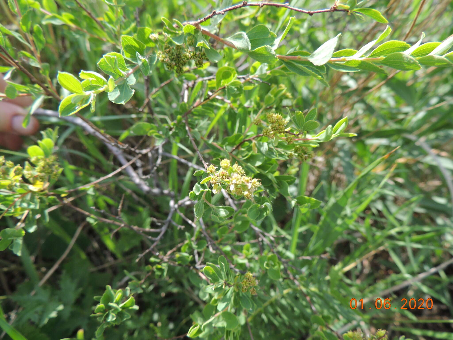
From this vantage point, how far off is the green leaf at (303, 71)? Give it in cm. Use a full sentence.
From the viewpoint of this photo, the green leaf at (303, 71) is 14.1 cm away.
Report the depth value at the thin twig at (61, 257). Give it in cm. Use a full sentence.
The z-distance from the camera to the thin twig at (61, 257) is 25.7 cm.
Say whether pixel (21, 146) sits closer to the lens than pixel (13, 209) does. Write 1 for yes and 0 for no.
0
Distance from camera to pixel (77, 268): does it exceed 60 cm? Write 1 for yes and 0 for no.
0
Q: distance between pixel (147, 128) and the thin twig at (61, 257)? Give it in cm. Use a full sentence.
Between pixel (147, 128) and the thin twig at (61, 257), the distance is 14.5 cm.
